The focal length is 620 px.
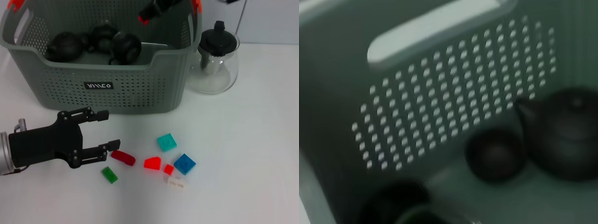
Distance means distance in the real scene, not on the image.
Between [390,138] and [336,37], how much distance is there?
0.337 feet

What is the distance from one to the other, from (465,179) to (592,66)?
0.135m

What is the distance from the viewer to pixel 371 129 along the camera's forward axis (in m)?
0.439

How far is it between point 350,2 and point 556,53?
7.25 inches

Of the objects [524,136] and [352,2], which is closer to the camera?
[352,2]

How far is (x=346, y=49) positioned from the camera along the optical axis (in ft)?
1.274

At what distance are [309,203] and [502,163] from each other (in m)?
0.202

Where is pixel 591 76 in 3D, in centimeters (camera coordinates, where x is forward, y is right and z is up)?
(49.3, 11.5, 2.8)

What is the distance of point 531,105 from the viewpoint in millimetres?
479

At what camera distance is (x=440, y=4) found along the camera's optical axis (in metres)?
0.405

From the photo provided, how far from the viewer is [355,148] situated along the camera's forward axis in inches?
17.28

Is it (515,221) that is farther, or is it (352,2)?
(515,221)

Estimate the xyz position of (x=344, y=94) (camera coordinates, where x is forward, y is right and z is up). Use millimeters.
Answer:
(408, -66, 11)

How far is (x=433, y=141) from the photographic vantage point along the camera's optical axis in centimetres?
48.1

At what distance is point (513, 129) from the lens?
1.651 feet

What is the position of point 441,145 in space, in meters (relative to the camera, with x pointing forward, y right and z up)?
(0.488, -0.005, -0.026)

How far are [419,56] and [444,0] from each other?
0.150 feet

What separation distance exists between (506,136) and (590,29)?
106 mm

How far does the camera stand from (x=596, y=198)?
469 millimetres

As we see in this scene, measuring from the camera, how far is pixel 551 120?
0.460m

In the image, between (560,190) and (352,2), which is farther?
(560,190)
